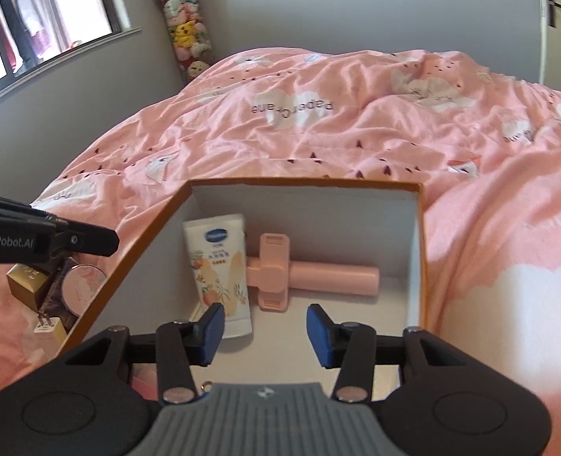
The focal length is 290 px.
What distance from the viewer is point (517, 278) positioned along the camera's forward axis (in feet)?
0.492

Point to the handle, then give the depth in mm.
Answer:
(310, 278), 280 mm

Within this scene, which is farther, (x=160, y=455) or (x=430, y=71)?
(x=430, y=71)

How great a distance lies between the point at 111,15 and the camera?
1368 mm

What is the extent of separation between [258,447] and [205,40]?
2.329m

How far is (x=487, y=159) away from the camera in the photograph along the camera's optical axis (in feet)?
1.249

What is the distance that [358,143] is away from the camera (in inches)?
17.53

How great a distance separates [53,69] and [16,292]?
58.73 inches

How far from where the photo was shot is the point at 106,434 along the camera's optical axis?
3.8 centimetres

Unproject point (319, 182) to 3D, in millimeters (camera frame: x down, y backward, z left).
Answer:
(-37, -235, -32)

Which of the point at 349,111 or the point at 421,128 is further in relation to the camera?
the point at 349,111

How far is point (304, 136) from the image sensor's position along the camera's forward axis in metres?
0.486

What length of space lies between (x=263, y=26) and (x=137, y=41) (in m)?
0.865

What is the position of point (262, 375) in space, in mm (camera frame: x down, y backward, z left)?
(128, -233, 14)

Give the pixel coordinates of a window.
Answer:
[35,23]

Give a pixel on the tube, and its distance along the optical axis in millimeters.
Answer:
(220, 274), 266 millimeters

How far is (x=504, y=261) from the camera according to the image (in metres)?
0.171

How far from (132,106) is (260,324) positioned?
6.162 feet

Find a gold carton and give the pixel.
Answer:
(29,286)

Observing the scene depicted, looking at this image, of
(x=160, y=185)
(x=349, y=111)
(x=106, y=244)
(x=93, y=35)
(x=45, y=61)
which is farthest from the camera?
(x=93, y=35)

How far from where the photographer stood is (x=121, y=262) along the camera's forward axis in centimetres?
20.5
